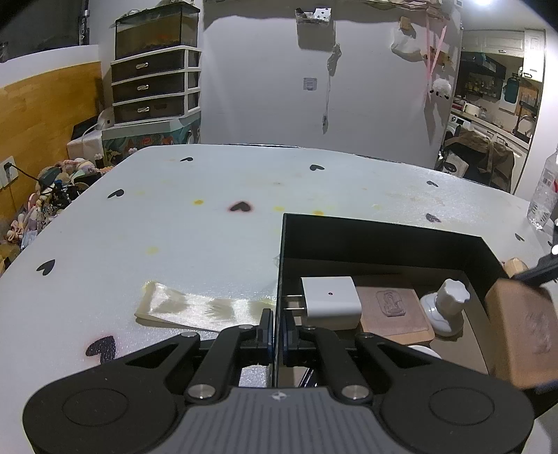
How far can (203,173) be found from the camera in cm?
41.9

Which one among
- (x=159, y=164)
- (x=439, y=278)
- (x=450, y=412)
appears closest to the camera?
(x=450, y=412)

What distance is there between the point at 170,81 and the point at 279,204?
2.576 ft

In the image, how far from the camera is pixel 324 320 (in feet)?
0.60

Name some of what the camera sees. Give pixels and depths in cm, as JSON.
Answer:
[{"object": "white table", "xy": [195, 244], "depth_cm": 27.2}, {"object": "black box", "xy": [384, 241], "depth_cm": 21.0}, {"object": "white charger", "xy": [330, 302], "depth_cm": 18.5}]

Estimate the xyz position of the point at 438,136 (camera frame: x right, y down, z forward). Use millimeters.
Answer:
(755, -558, 972)

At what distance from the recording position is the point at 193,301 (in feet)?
0.68

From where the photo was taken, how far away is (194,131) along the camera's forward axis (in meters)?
0.98

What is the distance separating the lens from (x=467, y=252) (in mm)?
209

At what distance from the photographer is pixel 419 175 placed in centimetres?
50.1

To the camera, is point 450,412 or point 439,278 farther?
point 439,278

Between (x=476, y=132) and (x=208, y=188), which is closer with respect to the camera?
(x=208, y=188)

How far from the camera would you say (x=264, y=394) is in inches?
2.39

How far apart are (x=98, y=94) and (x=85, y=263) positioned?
47.72 inches

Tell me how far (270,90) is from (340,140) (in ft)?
1.24

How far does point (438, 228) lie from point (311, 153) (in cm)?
30.8

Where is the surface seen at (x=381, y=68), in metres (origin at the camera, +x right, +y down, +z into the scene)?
(0.429, -0.777, 0.821)

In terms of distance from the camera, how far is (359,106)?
0.95 m
